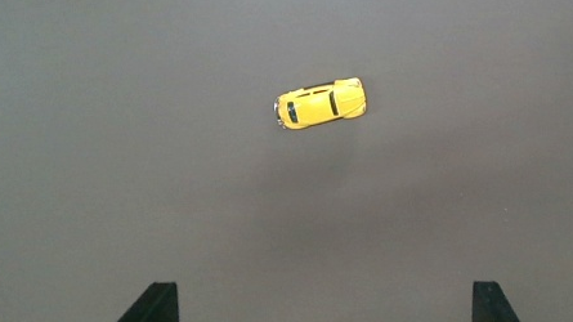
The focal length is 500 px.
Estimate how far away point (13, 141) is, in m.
0.62
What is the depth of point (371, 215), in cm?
64.2
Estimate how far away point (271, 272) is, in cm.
65.1
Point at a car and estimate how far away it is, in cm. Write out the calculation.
Position in the image: (307, 107)
Edge pixels: (276, 113), (364, 95)
Size in the image = sqrt((364 - 276)**2 + (113 - 95)**2) = 90 px
Real size ~ 10.8 cm
Depth = focal length * real size / size in the image = 500 * 10.8 / 90 = 60.0 cm
